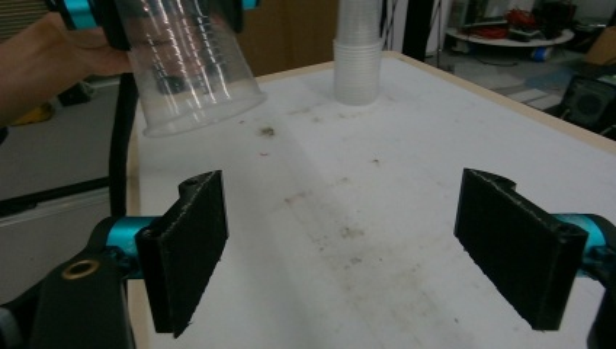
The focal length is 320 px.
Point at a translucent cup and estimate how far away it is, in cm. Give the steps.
Location: (198, 86)
Opposite edges: (133, 69), (238, 47)
Apparent span = √((238 − 133)² + (69 − 47)²) = 107 px
True span ≈ 4.9 cm
Distance from the camera = focal length × true span / apparent span = 320 × 4.9 / 107 = 14.7 cm
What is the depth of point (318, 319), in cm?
22.4
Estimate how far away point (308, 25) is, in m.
1.810
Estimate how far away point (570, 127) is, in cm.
44.6
